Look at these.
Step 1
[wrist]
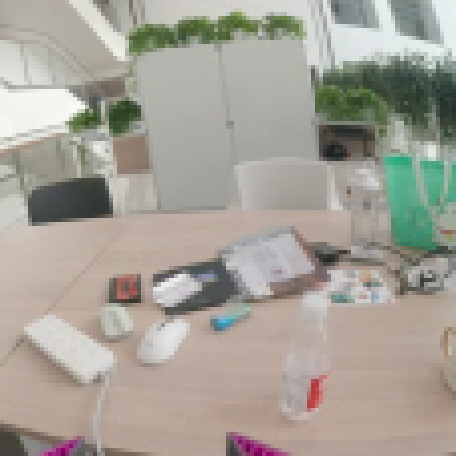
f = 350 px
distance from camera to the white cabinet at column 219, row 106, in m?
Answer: The camera is 3.073 m from the white cabinet at column 219, row 106.
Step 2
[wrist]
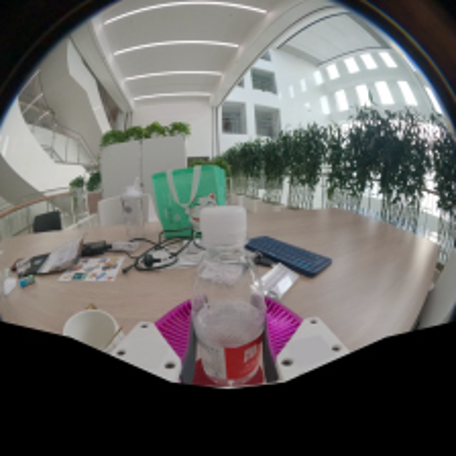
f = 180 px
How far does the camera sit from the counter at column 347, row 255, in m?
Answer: It's about 0.446 m away.
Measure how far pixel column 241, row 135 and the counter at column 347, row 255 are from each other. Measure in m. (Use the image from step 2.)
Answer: Roughly 6.219 m.
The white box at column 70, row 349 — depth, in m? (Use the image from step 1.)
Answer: That's 0.530 m.
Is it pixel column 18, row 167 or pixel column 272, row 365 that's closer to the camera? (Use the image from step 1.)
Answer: Should be pixel column 272, row 365.
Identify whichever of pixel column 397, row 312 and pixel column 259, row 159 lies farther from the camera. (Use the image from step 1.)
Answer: Farther: pixel column 259, row 159
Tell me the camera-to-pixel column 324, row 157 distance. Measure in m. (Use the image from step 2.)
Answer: About 2.320 m.
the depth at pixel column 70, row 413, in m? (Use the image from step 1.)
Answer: 0.420 m or so.
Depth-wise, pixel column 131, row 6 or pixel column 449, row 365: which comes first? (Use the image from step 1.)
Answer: That's pixel column 449, row 365.
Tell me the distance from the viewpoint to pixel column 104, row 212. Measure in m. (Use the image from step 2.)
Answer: 0.937 m or so.
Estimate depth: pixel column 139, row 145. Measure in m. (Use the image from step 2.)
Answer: I'd estimate 2.460 m.
